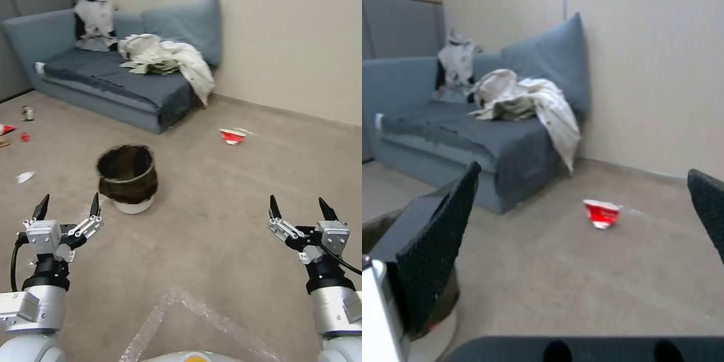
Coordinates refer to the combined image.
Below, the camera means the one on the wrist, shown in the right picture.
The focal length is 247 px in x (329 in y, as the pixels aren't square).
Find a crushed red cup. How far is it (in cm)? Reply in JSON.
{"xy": [601, 214], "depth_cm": 107.6}
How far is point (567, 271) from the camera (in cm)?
87.6
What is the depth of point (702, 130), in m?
1.324
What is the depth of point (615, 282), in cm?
82.2
